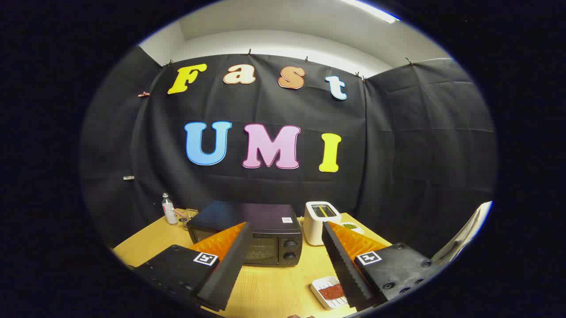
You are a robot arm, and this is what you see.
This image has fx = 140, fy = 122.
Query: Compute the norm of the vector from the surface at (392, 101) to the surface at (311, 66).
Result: Around 748 mm
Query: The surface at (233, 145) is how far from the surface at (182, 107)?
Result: Around 510 mm
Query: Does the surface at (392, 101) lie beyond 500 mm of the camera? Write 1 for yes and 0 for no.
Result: 1
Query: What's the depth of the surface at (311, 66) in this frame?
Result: Around 929 mm
